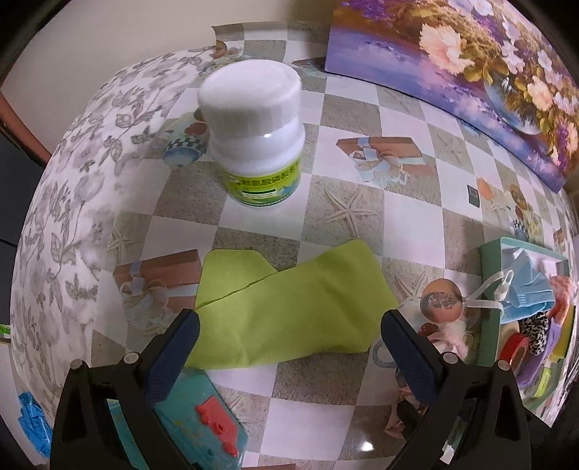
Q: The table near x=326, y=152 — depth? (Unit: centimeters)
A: 19.1 cm
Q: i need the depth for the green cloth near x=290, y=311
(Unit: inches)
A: 5.9 in
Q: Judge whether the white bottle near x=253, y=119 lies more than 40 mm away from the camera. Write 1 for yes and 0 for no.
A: 1
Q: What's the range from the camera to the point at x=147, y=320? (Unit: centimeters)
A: 15.1 cm
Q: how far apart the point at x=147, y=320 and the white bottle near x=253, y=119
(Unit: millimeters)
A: 168 mm
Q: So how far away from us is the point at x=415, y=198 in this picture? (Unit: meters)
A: 0.181 m
